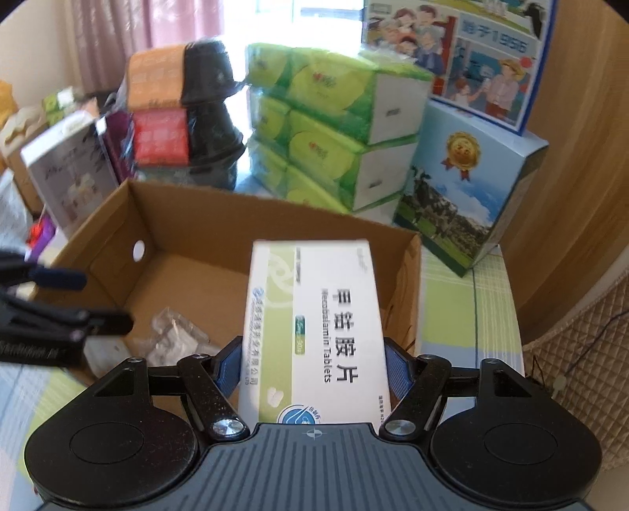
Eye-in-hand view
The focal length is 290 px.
[INFO] the point at 563,342 range from camera: 0.56 m.
[INFO] estimated depth of the point at 243,397: 0.11 m.
[INFO] extra camera distance the point at 293,164 compared to the point at 205,397: 0.31 m.
[INFO] spatial distance the point at 205,397 to the point at 563,342: 0.86 m.
[INFO] depth at the point at 374,412: 0.11 m.
